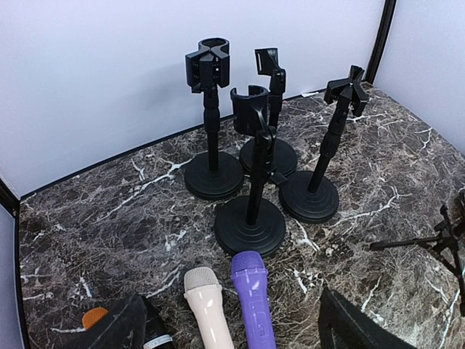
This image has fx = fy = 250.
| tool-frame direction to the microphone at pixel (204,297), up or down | Down |
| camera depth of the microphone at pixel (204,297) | 27.3 cm |
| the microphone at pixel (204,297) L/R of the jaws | Left |
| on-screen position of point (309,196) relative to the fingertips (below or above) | Above |
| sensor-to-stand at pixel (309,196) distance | 40.3 cm |
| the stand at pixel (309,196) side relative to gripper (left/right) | Right |
